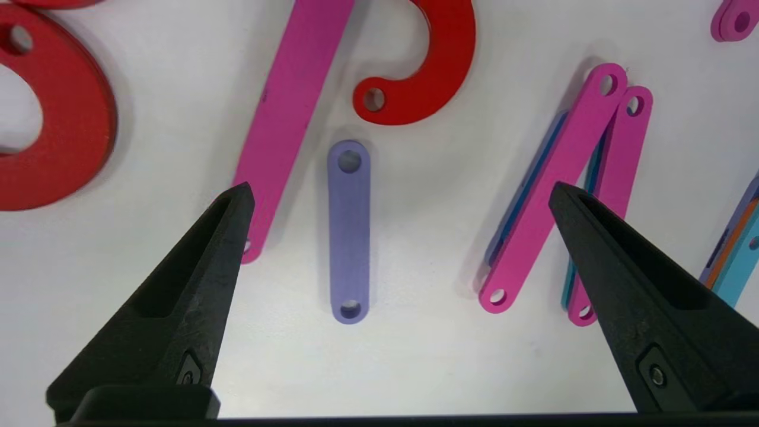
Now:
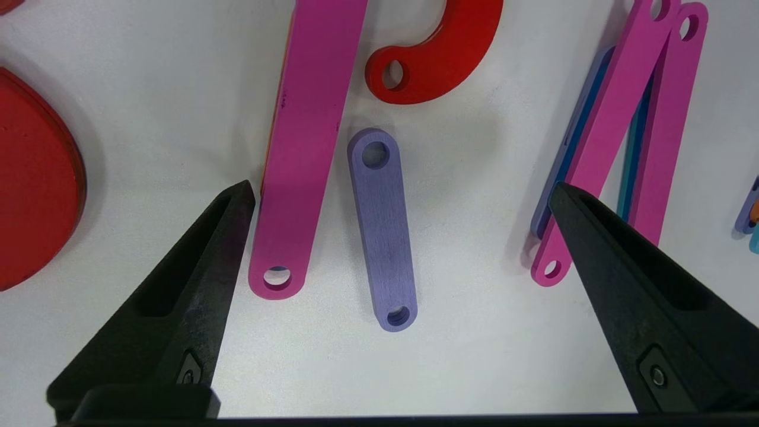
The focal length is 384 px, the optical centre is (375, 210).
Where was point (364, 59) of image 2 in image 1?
[353, 85]
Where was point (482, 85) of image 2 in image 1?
[451, 123]
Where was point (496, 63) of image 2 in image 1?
[465, 107]
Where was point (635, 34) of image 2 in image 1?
[587, 104]
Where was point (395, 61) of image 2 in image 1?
[378, 90]
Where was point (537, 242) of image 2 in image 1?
[488, 270]
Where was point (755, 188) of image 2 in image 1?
[706, 266]
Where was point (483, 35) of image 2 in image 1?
[454, 82]
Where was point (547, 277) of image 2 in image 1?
[493, 304]
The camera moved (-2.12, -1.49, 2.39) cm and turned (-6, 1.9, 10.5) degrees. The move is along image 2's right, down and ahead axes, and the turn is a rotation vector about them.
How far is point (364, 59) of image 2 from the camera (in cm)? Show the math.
In image 1: (353, 85)
Lens distortion: small
Corrected for the turn = (353, 85) rotated by (6, -1.9, -10.5) degrees = (312, 46)
Shift in x = 312 - 364 = -52 px
Pixels from centre = 312 - 375 = -63 px
Depth = (focal length · move right - pixels from centre · move ahead) / shift = (384 · (-2.12) - (-63) · 2.39) / (-52) = (-814.08 - (-150.57)) / (-52) = -663.51 / (-52) = 12.8 cm
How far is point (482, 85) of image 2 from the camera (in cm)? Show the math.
In image 1: (451, 123)
Lens distortion: small
Corrected for the turn = (451, 123) rotated by (6, -1.9, -10.5) degrees = (419, 69)
Shift in x = 419 - 482 = -63 px
Pixels from centre = 419 - 375 = 44 px
Depth = (focal length · move right - pixels from centre · move ahead) / shift = (384 · (-2.12) - 44 · 2.39) / (-63) = (-814.08 - 105.16) / (-63) = -919.24 / (-63) = 14.6 cm
